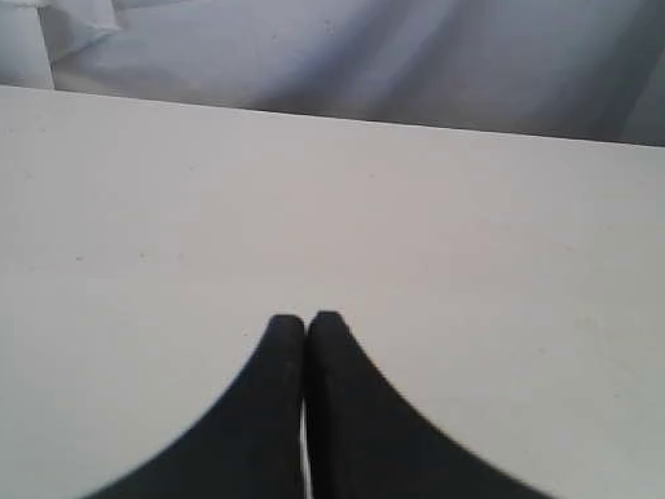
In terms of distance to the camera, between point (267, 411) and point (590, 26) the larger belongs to point (590, 26).
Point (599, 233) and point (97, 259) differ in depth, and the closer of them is point (97, 259).
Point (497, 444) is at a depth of 34.4 cm.
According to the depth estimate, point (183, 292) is 41.5 cm from the camera.
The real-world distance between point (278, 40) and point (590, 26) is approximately 40.1 cm.
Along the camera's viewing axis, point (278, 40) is 80.8 cm out.
